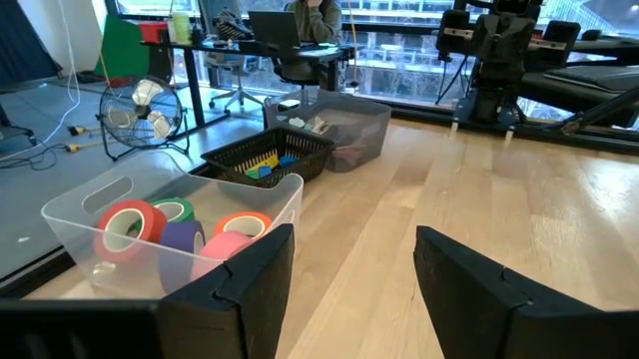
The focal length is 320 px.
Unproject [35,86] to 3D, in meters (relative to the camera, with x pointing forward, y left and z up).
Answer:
(3.649, 3.274, 1.102)

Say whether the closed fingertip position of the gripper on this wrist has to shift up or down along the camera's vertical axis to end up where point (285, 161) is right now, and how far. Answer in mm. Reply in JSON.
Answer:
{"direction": "up", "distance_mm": 52}

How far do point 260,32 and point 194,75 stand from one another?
87.5cm

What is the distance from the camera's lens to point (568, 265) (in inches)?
13.30

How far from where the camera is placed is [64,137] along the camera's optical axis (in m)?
2.63

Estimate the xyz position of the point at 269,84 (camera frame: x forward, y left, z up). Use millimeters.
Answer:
(3609, 598, 1102)

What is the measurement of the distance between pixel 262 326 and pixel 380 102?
796mm

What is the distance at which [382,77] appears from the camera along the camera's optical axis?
3.32 meters

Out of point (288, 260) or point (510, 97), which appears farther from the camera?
point (510, 97)

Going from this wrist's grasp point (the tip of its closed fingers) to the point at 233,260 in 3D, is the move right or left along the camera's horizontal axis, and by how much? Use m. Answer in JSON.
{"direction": "left", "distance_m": 0.031}

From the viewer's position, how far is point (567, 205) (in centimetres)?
44.0

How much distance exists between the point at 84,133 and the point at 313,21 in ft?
7.04

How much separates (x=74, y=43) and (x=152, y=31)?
7.359 ft

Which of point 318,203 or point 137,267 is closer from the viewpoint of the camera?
point 137,267

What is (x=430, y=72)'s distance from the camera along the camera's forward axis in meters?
3.15

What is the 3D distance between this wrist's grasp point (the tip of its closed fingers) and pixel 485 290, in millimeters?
49

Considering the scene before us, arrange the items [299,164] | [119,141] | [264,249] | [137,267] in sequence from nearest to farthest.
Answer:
[264,249]
[137,267]
[299,164]
[119,141]

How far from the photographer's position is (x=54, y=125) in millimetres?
2856

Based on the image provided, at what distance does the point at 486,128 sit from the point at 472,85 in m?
0.09

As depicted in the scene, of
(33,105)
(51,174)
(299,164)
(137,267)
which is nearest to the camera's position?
(137,267)

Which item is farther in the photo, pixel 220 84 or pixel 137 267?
pixel 220 84

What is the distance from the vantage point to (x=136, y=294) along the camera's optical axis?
0.959 feet

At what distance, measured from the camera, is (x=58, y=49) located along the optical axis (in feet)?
11.89

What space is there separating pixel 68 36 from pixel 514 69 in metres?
4.66

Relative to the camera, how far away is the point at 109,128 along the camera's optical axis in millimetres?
2339

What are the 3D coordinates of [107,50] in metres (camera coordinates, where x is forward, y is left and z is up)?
(3.559, 2.395, 1.475)

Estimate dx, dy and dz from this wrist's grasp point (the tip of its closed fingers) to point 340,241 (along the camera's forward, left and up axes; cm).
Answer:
(25.7, -1.1, -4.8)
